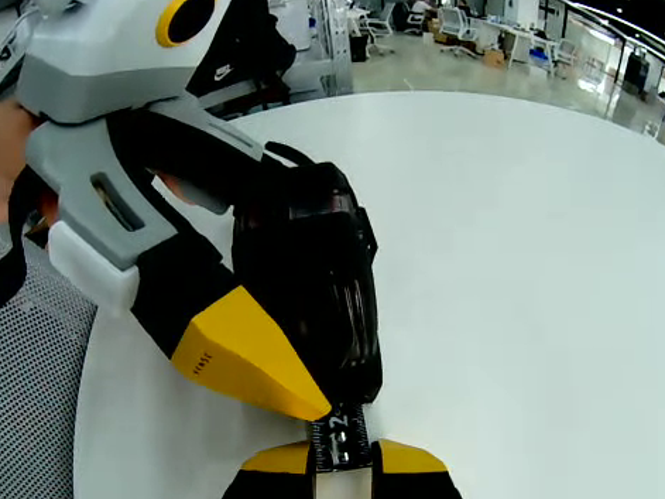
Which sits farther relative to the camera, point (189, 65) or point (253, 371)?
point (189, 65)

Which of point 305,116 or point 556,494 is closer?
point 556,494

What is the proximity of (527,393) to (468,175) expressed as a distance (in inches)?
6.59

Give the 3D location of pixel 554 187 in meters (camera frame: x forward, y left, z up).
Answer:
(0.206, -0.191, 0.062)

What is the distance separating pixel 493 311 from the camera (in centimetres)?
14.4

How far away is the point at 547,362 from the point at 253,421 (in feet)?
0.51

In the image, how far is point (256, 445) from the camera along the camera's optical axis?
0.384 feet

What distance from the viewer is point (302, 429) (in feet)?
0.40

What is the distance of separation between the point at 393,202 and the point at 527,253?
9.8 cm

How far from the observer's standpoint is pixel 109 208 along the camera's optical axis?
0.08 meters

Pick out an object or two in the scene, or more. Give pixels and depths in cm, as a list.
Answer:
- case [315,274]: 9.9 cm
- blade [339,437]: 9.8 cm

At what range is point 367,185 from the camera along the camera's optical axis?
221 millimetres

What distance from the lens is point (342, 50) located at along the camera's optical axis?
782mm

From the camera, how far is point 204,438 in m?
0.12

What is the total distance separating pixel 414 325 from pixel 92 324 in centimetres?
25.3

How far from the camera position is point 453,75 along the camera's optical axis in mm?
2381

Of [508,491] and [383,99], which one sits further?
[383,99]

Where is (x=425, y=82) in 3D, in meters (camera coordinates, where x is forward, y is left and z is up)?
(2.263, -0.790, 1.504)
